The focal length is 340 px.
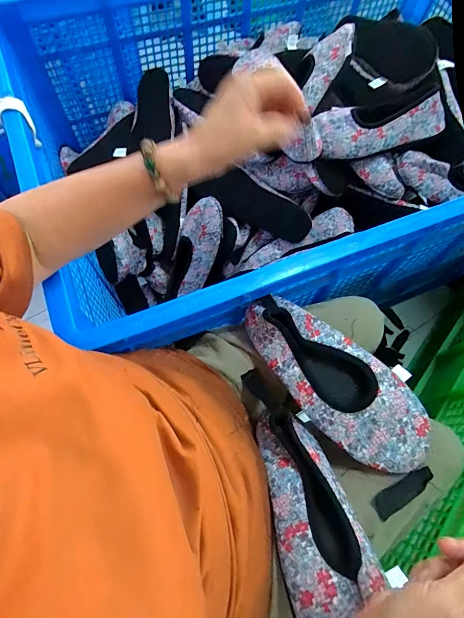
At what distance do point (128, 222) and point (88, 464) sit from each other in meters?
0.239

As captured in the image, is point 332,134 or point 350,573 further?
point 332,134

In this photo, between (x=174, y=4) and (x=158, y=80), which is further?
(x=158, y=80)

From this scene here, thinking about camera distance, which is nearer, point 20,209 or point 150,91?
point 20,209

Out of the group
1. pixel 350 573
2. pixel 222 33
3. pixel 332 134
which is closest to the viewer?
pixel 350 573

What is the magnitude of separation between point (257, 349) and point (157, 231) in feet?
1.439

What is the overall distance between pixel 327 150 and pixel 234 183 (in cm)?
20.8

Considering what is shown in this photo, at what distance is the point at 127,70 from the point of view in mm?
746

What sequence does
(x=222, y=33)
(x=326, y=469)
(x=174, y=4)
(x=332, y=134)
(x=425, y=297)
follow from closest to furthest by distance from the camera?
1. (x=326, y=469)
2. (x=332, y=134)
3. (x=174, y=4)
4. (x=222, y=33)
5. (x=425, y=297)

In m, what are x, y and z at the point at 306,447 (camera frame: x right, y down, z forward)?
(0.086, 0.159, 0.391)

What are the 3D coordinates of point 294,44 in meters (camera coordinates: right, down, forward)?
(0.130, -0.549, 0.708)

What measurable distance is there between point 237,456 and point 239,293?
175 millimetres

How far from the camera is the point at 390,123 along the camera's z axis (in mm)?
617

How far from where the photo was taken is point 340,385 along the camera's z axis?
40.9 cm

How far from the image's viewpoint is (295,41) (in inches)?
27.77

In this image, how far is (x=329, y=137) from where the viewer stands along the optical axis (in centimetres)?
61.4

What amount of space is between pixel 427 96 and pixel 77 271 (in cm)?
67.3

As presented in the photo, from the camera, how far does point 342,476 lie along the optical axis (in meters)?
0.411

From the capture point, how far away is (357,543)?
33.3cm

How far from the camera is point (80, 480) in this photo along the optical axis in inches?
7.43

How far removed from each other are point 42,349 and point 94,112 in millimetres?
784

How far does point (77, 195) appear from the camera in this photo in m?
0.326

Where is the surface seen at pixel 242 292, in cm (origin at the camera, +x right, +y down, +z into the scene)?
(1.3, -1.9, 39.7)
